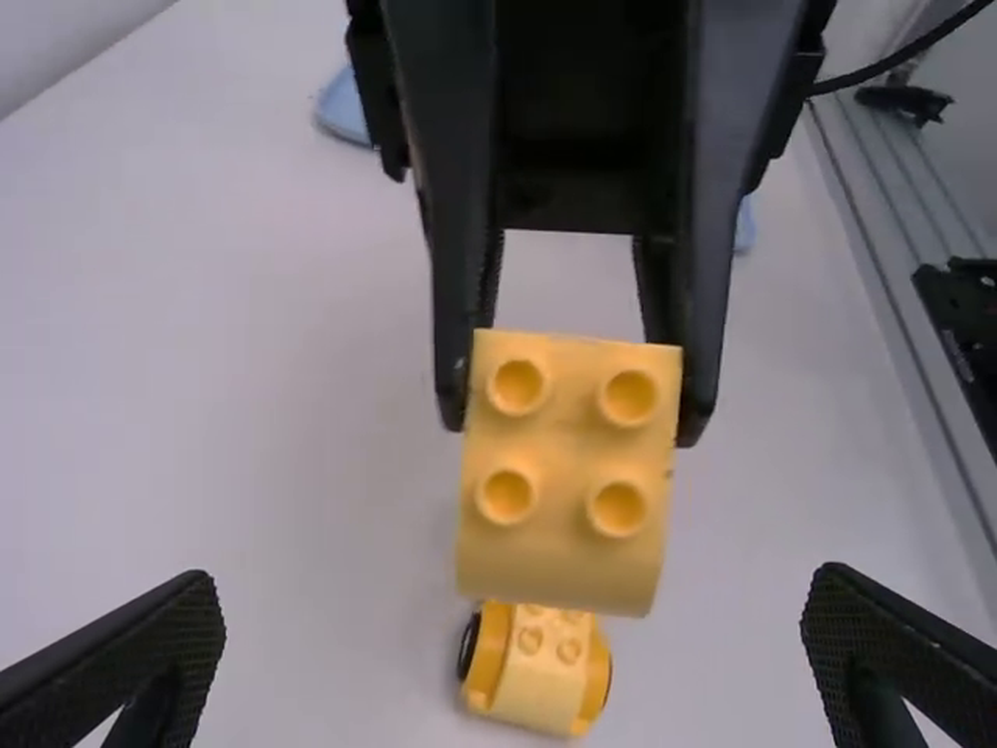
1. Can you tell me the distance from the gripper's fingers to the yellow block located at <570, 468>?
24 mm
